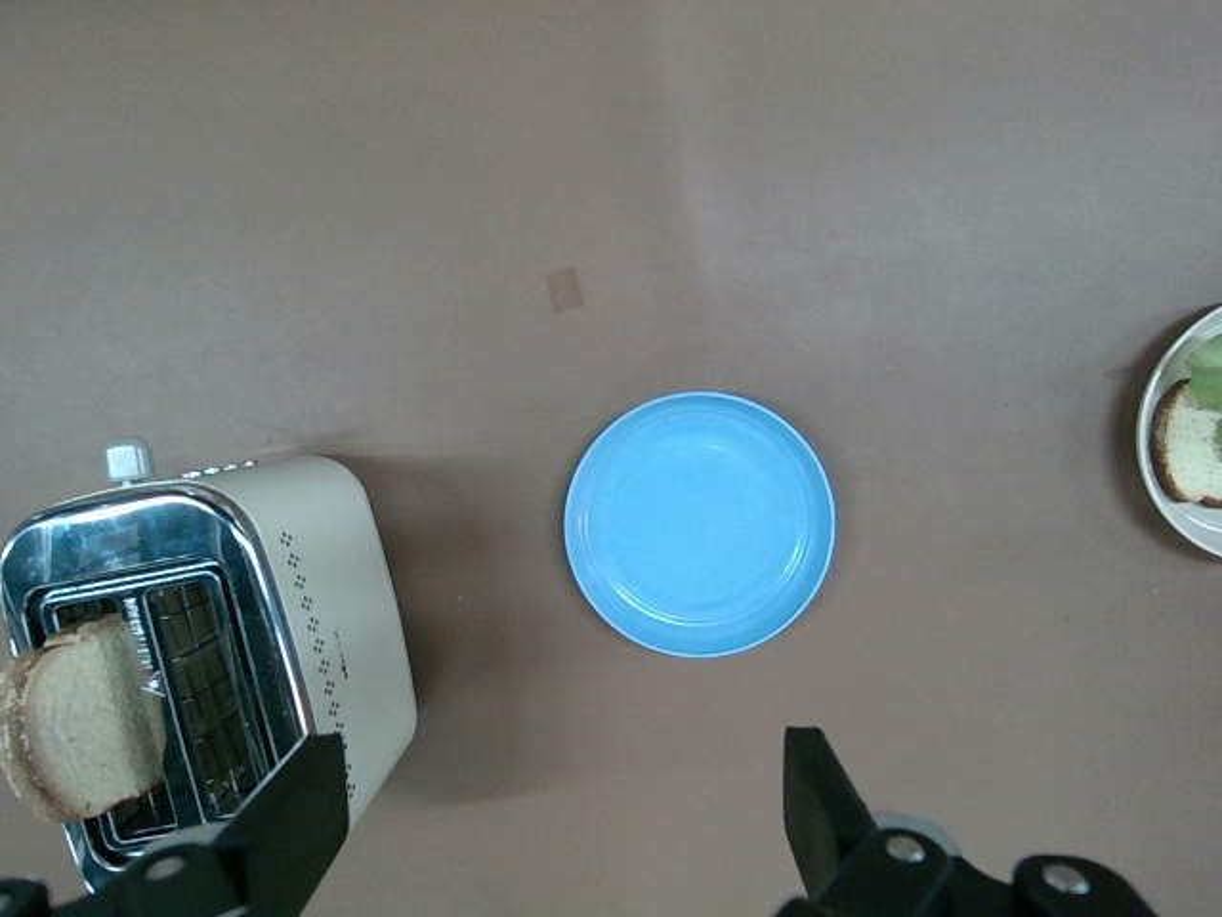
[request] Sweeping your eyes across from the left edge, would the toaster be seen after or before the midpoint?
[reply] before
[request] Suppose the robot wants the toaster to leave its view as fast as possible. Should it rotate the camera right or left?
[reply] right
